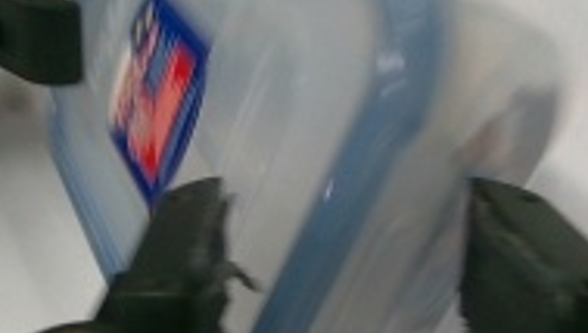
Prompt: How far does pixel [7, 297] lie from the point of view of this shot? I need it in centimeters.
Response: 23.3 centimeters

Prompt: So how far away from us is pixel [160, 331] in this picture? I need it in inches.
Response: 2.9 inches

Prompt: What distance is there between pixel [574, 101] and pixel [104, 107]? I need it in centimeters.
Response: 11.2 centimeters

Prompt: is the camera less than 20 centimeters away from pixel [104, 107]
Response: Yes

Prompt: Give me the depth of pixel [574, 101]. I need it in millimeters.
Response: 155 millimeters

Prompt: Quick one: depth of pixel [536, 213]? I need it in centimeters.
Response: 8.8 centimeters

